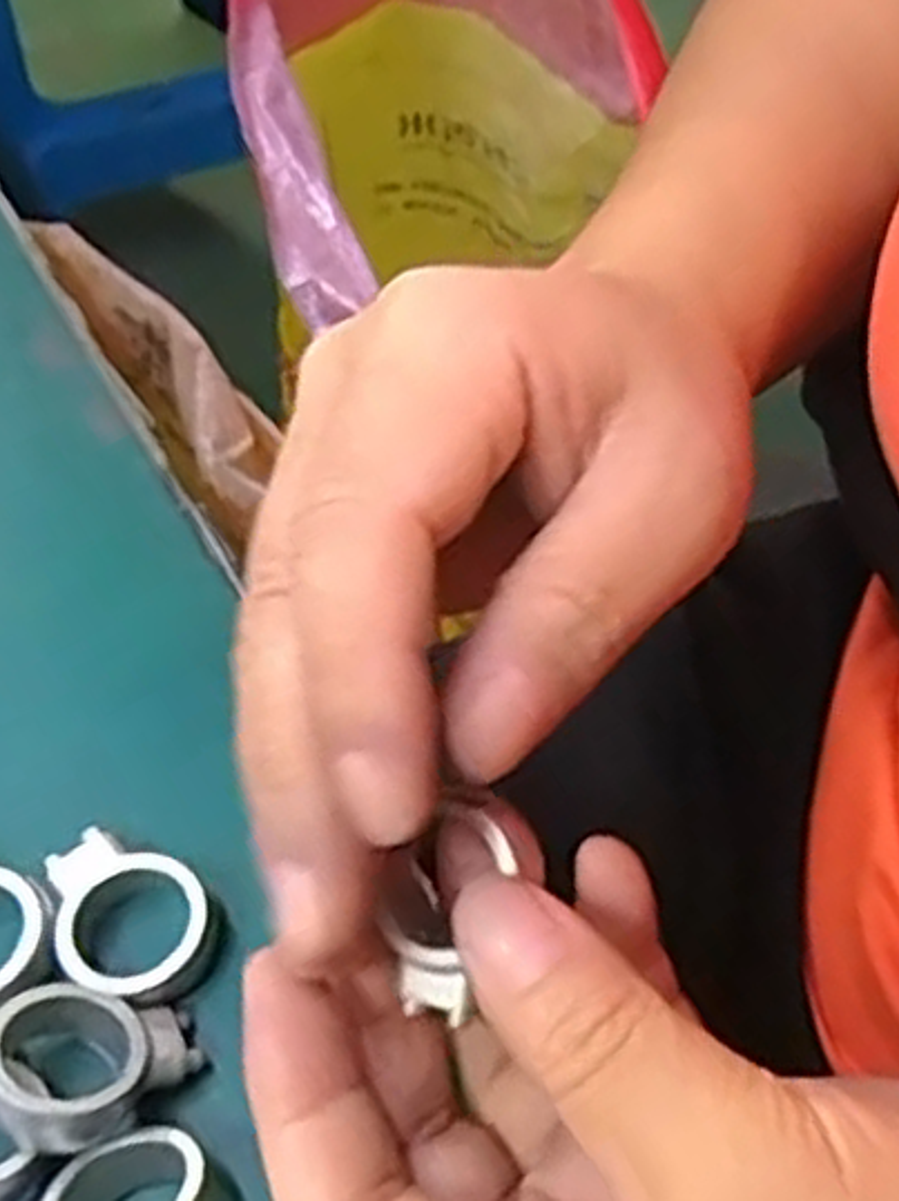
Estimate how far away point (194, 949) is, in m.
0.24
